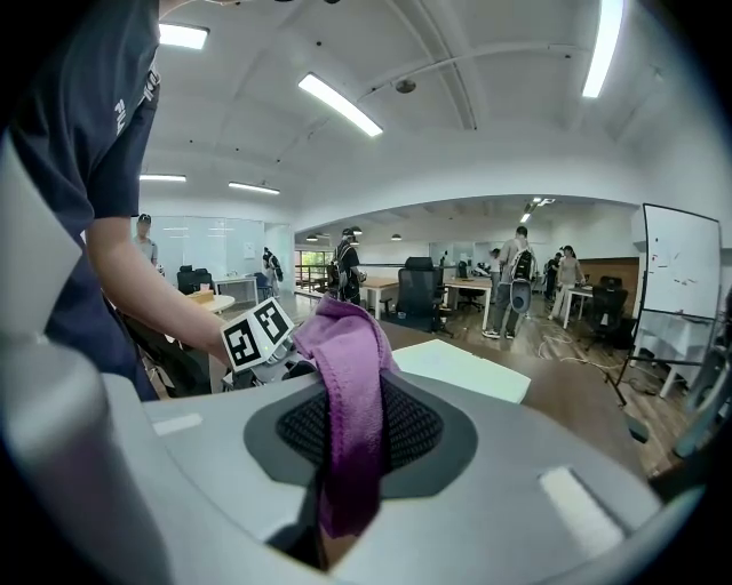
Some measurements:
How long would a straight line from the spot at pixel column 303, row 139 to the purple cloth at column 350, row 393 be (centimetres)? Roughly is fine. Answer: 444 centimetres
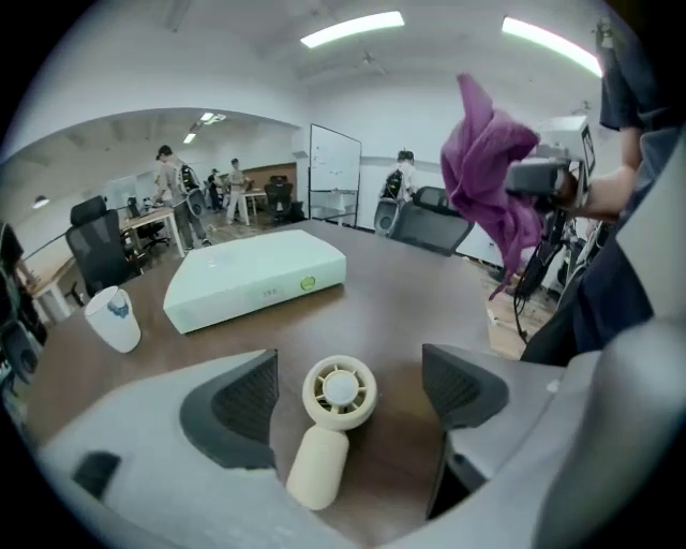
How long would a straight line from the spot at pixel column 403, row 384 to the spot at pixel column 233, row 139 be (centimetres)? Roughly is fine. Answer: 615 centimetres
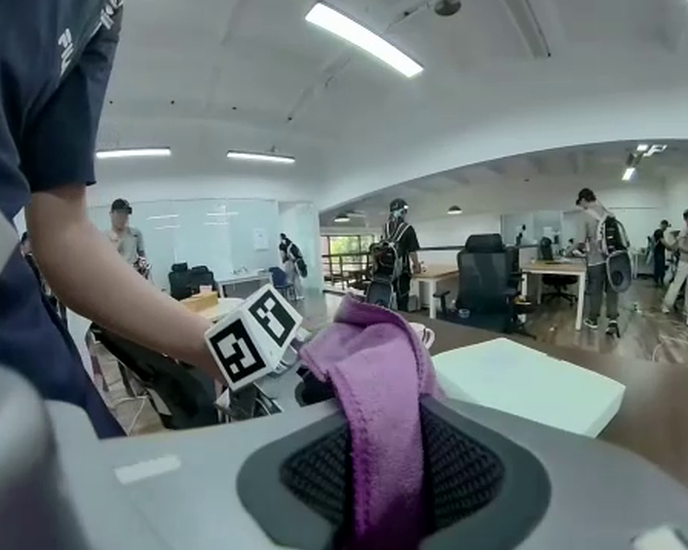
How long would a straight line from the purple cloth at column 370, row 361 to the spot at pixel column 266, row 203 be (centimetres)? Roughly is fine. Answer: 584 centimetres
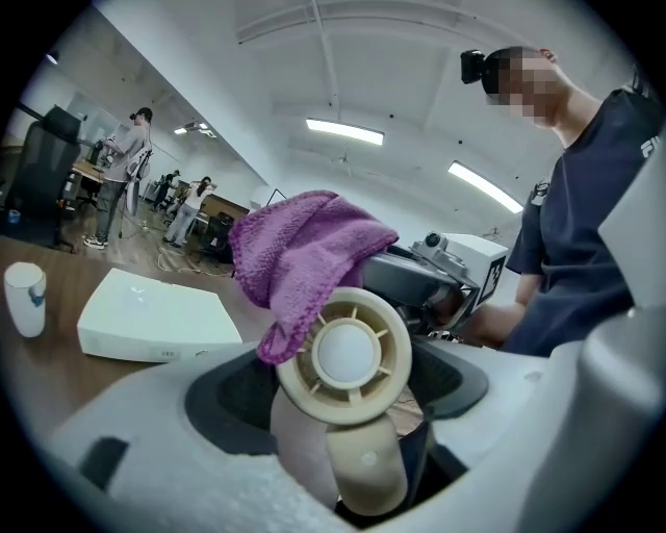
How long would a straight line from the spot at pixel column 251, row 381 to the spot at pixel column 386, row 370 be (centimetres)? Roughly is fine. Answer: 8 centimetres
